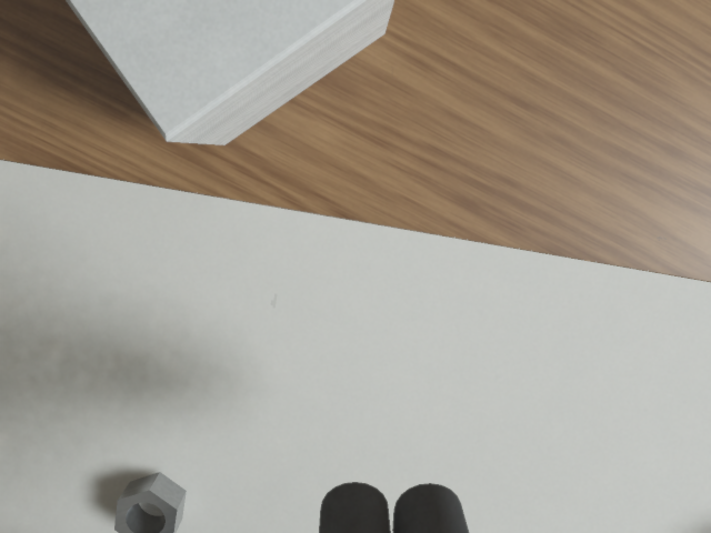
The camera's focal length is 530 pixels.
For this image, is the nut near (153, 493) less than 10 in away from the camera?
Yes.
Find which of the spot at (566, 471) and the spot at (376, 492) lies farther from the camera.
The spot at (566, 471).
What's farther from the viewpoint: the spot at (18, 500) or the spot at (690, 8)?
The spot at (18, 500).
